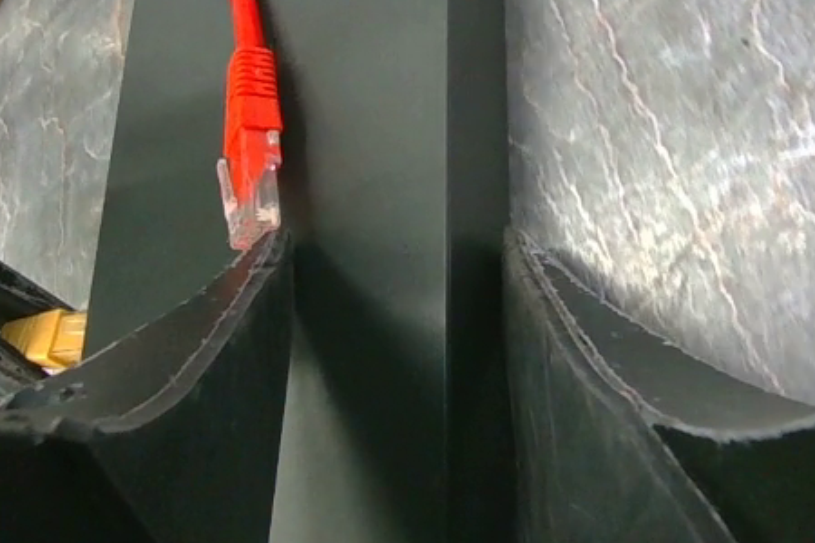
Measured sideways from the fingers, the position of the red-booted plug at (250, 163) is 29mm left.
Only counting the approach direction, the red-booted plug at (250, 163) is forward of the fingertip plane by 14mm.
